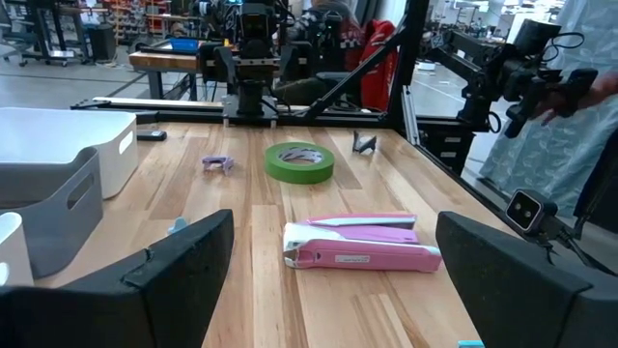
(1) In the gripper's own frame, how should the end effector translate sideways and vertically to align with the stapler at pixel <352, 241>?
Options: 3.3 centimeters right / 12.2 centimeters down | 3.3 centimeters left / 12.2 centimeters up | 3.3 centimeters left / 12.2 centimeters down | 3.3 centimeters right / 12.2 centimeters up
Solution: 3.3 centimeters right / 12.2 centimeters down
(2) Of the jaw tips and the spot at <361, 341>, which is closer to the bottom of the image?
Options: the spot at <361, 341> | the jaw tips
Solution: the spot at <361, 341>
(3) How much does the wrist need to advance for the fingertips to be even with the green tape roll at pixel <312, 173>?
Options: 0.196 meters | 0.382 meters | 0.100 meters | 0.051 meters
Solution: 0.382 meters
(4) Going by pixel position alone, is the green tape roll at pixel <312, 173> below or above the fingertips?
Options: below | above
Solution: above
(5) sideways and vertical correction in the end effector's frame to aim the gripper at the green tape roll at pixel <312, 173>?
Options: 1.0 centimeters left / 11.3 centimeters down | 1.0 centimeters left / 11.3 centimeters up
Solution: 1.0 centimeters left / 11.3 centimeters down
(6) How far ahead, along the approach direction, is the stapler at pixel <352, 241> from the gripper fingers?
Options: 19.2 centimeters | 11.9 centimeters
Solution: 19.2 centimeters
